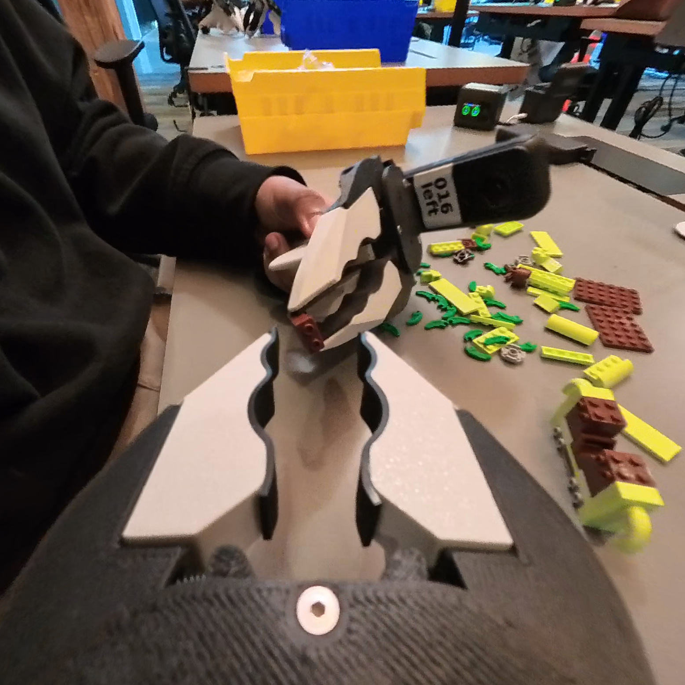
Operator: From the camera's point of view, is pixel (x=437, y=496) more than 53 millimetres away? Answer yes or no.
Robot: yes
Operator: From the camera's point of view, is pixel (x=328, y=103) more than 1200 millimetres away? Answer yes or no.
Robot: no
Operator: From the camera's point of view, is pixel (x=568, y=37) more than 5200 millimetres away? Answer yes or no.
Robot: no
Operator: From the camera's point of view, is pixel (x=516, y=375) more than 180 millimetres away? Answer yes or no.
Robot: yes
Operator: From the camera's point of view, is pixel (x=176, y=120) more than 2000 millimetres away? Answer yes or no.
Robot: yes
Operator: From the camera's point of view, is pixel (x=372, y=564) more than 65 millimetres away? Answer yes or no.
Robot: yes
